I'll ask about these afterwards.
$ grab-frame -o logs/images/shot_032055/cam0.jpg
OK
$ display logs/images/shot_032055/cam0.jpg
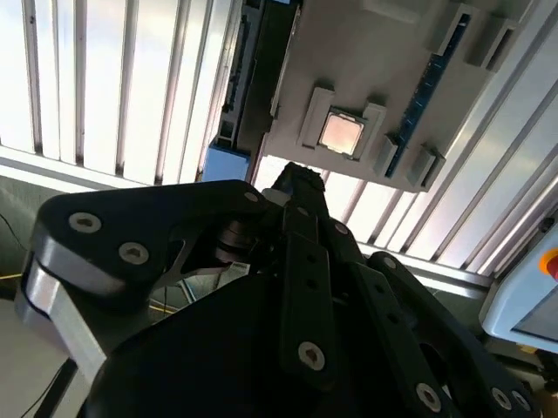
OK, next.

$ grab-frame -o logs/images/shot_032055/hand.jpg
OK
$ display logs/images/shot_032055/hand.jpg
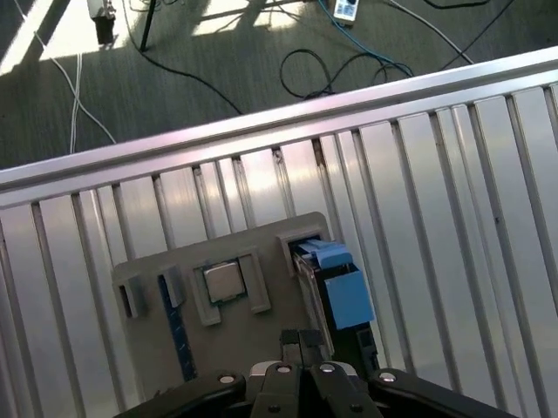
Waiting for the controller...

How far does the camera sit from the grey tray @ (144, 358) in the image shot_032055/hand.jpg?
About 0.325 metres.
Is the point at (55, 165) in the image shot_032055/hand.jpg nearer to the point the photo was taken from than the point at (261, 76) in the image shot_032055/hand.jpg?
Yes
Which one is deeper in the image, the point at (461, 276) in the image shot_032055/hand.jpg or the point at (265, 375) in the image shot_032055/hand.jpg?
My answer is the point at (461, 276) in the image shot_032055/hand.jpg.
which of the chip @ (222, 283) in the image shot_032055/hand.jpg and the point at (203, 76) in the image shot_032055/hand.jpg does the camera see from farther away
I'd go with the point at (203, 76) in the image shot_032055/hand.jpg.
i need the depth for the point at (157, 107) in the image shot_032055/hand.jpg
Approximately 1.187 metres.
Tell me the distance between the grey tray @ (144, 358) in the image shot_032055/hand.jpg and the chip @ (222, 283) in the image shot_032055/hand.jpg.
approx 0.107 metres
